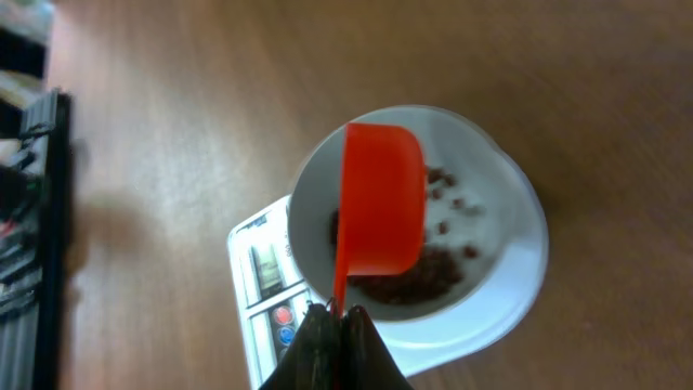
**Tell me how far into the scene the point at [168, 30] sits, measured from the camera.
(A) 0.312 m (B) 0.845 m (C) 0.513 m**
(C) 0.513 m

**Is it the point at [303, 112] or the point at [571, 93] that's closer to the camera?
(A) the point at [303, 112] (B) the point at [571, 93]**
(B) the point at [571, 93]

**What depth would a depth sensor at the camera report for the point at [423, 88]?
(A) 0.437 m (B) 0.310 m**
(B) 0.310 m

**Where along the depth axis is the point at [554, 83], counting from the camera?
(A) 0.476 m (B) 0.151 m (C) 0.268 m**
(C) 0.268 m

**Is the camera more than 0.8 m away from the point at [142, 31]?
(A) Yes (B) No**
(B) No

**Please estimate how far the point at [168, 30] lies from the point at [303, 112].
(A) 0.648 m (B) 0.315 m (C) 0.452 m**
(B) 0.315 m

